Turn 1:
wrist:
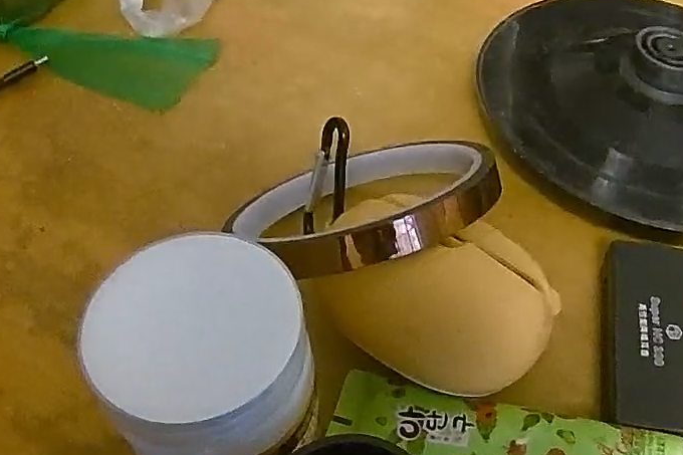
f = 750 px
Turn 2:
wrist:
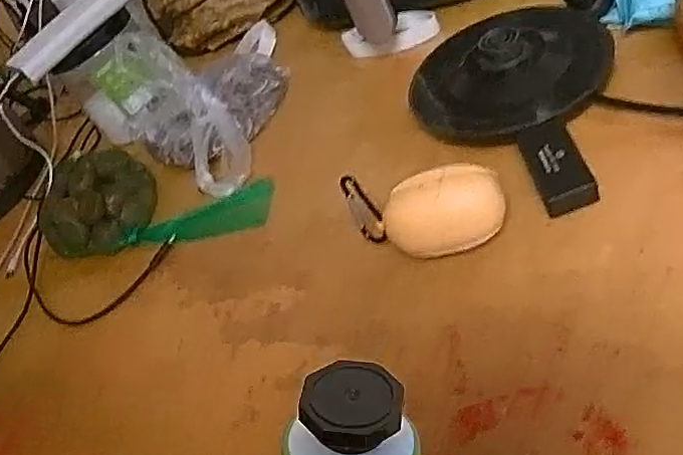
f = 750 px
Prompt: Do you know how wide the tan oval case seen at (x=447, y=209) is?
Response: About 50 mm

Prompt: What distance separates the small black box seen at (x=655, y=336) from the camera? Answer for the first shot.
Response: About 218 mm

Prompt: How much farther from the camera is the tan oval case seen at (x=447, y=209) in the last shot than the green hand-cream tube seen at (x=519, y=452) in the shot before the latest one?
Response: 216 mm

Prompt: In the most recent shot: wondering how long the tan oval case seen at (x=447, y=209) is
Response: About 71 mm

